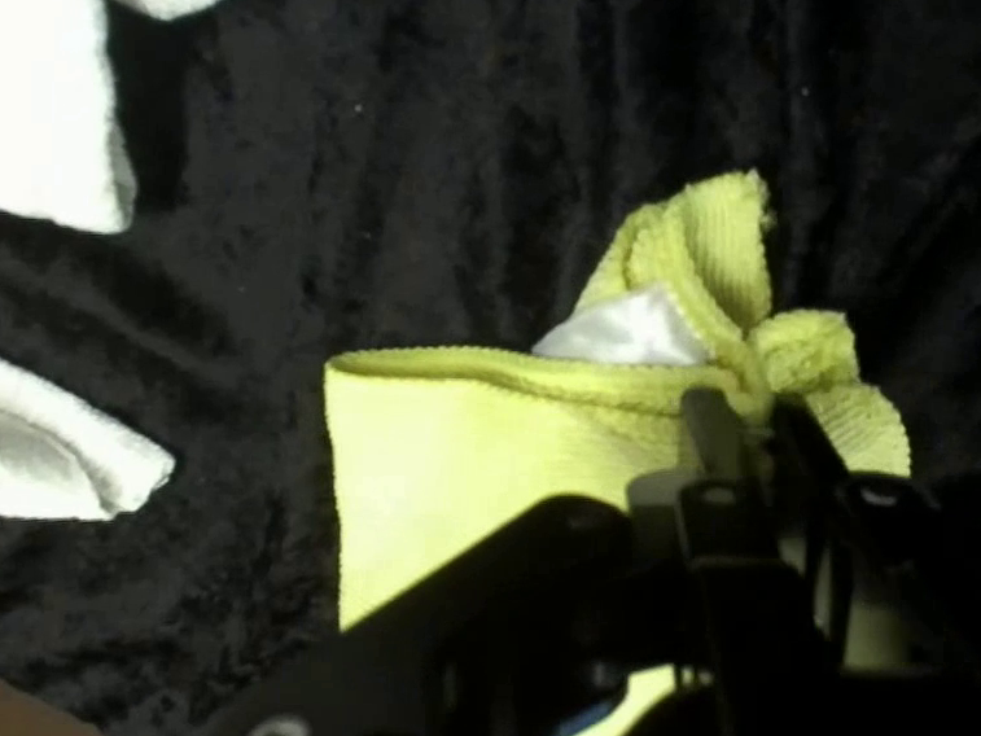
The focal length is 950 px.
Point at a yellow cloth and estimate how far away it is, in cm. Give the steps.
Position in the image: (474, 432)
Edges: (334, 455), (843, 317)
Size in the image = √((843 − 334)² + (455 − 317)²) = 527 px
Actual size ≈ 11.2 cm
Distance from the camera = focal length × actual size ÷ size in the image = 950 × 11.2 ÷ 527 = 20.2 cm
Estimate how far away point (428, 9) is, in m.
0.18
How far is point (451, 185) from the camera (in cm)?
19.6
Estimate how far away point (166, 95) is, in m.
0.20
